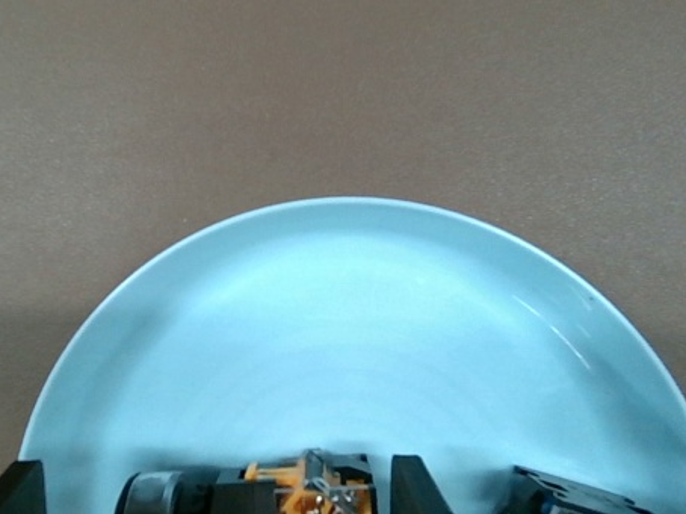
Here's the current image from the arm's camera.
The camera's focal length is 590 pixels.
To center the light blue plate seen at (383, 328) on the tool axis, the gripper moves 4.6 cm right and 3.9 cm up.
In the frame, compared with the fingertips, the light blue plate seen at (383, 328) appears higher.
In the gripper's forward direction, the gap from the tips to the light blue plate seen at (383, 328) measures 0.6 cm.
